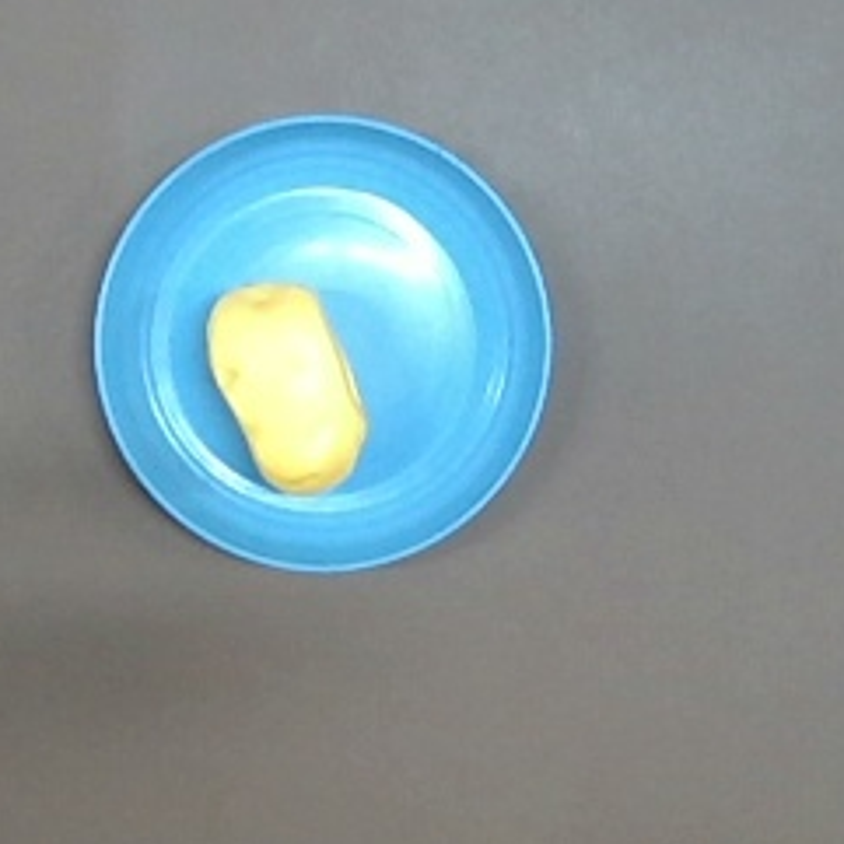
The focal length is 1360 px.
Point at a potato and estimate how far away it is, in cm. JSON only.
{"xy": [281, 379], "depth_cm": 56.0}
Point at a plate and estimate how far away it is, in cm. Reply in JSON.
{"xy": [446, 302], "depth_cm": 59.2}
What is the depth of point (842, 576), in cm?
61.1
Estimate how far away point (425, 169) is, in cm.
57.9
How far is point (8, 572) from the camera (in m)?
0.61
